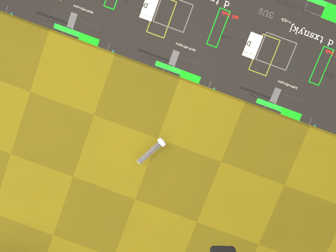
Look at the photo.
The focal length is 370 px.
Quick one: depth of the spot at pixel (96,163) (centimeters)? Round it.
32 centimetres.
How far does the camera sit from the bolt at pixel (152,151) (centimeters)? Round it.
31 centimetres.
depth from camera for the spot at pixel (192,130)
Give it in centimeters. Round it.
31 centimetres.
